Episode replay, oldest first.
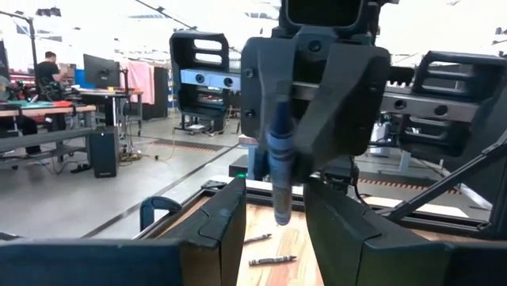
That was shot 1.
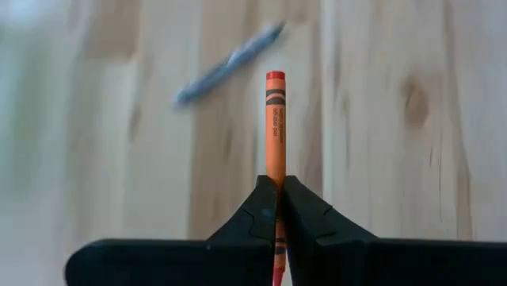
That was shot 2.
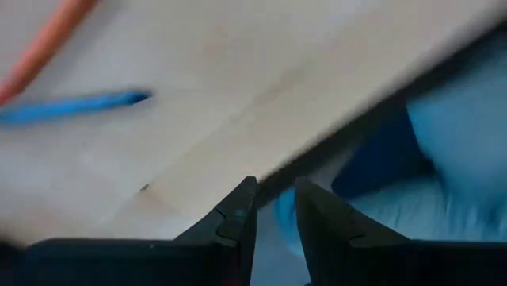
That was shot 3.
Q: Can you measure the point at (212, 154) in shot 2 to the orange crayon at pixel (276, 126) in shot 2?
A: About 8 cm
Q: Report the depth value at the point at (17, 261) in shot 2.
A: About 16 cm
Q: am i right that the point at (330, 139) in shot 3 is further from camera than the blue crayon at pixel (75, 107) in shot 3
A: Yes
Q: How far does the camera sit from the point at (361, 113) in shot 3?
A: About 17 cm
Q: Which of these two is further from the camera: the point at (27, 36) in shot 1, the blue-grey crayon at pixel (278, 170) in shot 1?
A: The point at (27, 36) in shot 1
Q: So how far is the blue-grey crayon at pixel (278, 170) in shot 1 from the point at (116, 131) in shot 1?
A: About 390 cm
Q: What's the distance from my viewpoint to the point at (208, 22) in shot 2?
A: About 18 cm
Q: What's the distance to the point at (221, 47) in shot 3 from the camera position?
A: About 14 cm
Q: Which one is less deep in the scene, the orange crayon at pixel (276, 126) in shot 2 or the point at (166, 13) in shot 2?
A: The orange crayon at pixel (276, 126) in shot 2
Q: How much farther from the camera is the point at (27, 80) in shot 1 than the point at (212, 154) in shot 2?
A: 341 cm
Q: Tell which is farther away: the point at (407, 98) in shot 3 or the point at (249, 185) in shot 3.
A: The point at (407, 98) in shot 3
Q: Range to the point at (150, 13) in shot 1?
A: About 488 cm
